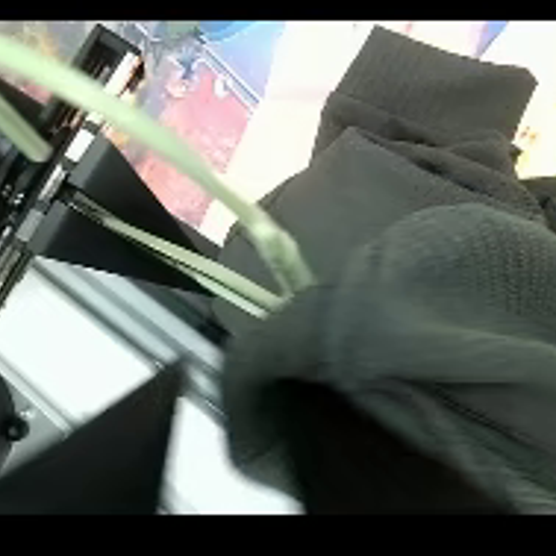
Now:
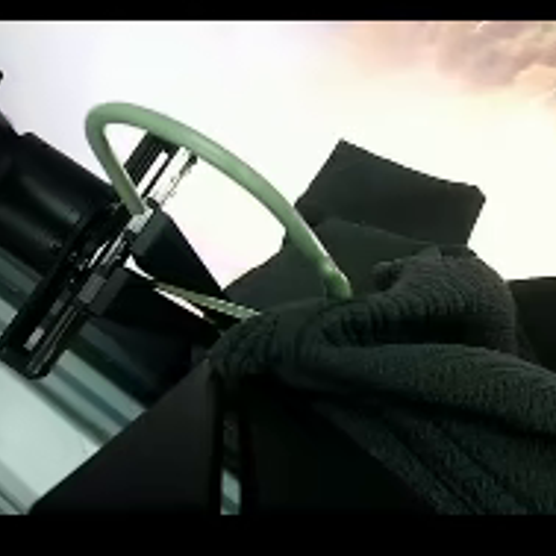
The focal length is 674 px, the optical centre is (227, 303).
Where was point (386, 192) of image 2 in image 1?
[414, 88]
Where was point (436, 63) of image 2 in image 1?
out of view
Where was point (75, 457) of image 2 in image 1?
[112, 380]
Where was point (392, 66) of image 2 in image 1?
out of view
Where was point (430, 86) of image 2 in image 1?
out of view
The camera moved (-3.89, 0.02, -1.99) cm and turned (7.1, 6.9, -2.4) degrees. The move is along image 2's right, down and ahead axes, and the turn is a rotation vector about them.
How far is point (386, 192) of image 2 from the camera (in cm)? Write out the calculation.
Match in image 1: (414, 88)
Lens distortion: small
Corrected for the turn = (414, 88) rotated by (-7.1, -6.9, 2.4) degrees = (331, 187)
Parallax in x = 331 − 386 = -55 px
Pixels from centre = 331 − 227 = 104 px
Depth = (focal length × move right − pixels from centre × move ahead) ÷ parallax = (674 × (-3.89) − 104 × (-1.99)) ÷ (-55) = (-2621.86 − (-206.96)) ÷ (-55) = -2414.9 ÷ (-55) = 43.9 cm
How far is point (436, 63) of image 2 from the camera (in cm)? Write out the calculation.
Match in image 1: out of view, so can't triangulate
Depth by eye ≈ 45.8 cm
